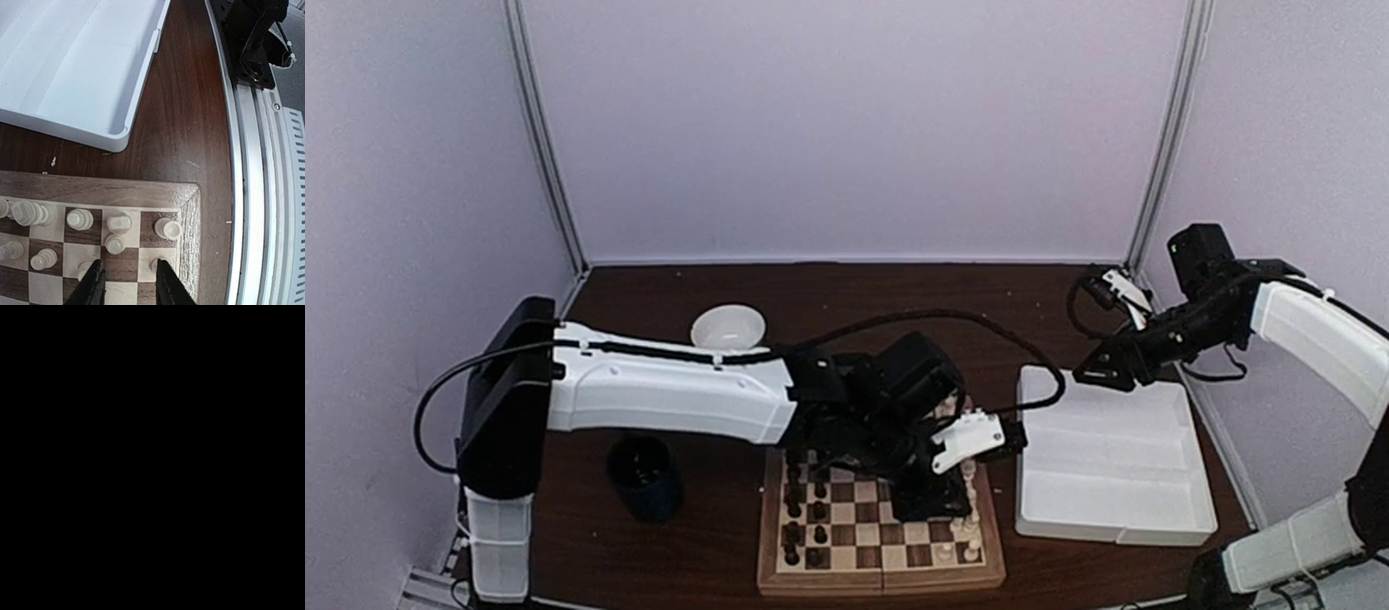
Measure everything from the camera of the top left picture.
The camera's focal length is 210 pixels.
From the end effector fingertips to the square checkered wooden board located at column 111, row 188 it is 3.4 inches.
